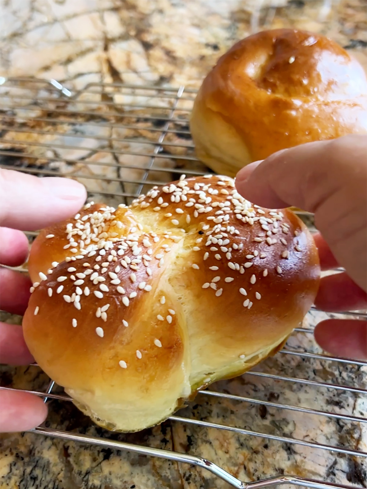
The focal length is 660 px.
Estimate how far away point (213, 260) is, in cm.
25.4
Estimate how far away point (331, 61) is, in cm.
33.1
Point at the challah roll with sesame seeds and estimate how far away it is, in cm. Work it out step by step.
Pixel: (165, 297)
Endpoints: (30, 351), (312, 238)
Apparent span = √((312 - 30)² + (351 - 238)²) = 304 px
Real span ≈ 11.5 cm
Depth = focal length × real span / apparent span = 660 × 11.5 / 304 = 25.0 cm
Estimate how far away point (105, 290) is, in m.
0.245
